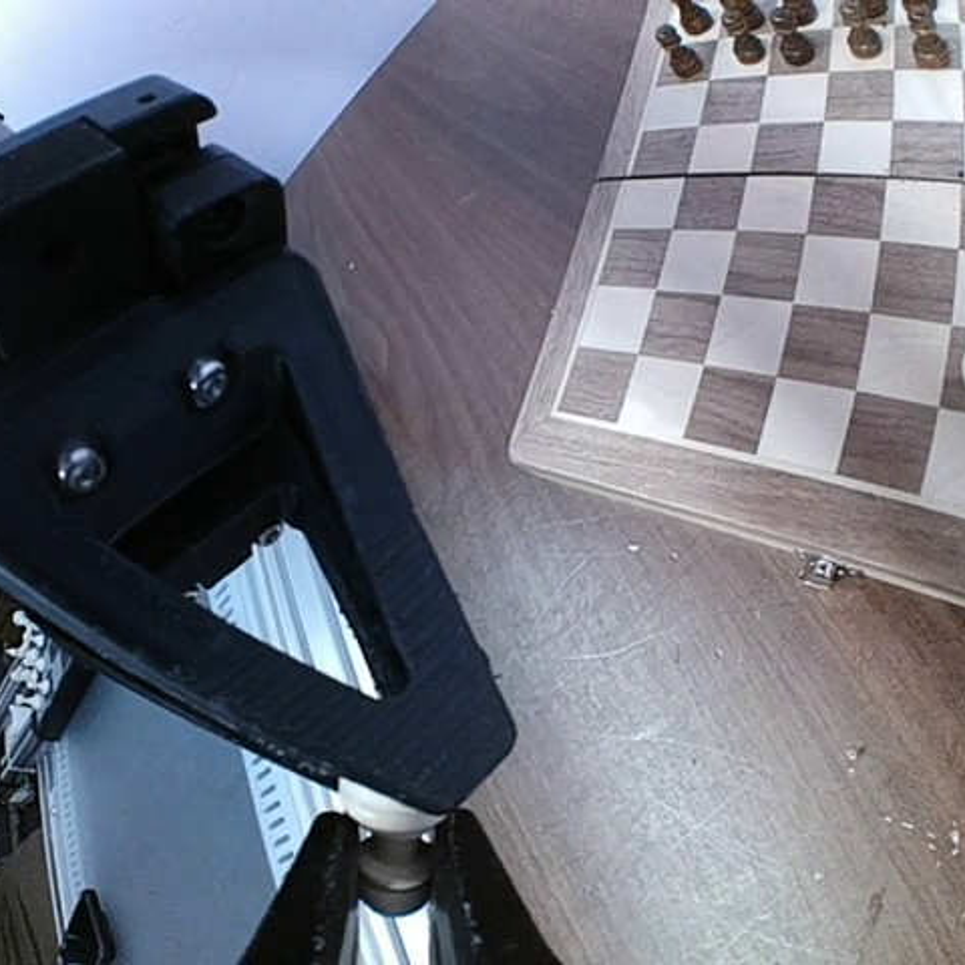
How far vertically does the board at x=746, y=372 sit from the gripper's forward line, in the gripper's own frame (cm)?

In the tool frame, the up-or-down offset from the tool line to the board at x=746, y=372 is 3.2cm up.

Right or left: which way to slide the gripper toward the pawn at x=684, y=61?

With the gripper as reference, the pawn at x=684, y=61 sits to the right.

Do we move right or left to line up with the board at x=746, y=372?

For alignment with the board at x=746, y=372, the direction of travel is right.

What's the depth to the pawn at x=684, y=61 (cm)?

The pawn at x=684, y=61 lies at roughly 26.3cm from the camera.

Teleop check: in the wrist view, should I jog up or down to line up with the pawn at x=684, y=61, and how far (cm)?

Seen from the wrist camera, the pawn at x=684, y=61 sits off the gripper axis vertically, at 16.4cm up.

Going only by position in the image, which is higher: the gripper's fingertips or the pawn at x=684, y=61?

In the image, the pawn at x=684, y=61 appears higher than the gripper's fingertips.

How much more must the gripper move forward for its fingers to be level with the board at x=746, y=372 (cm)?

Projected onto the approach axis, the distance from the fingertips to the board at x=746, y=372 comes to 15.7cm.

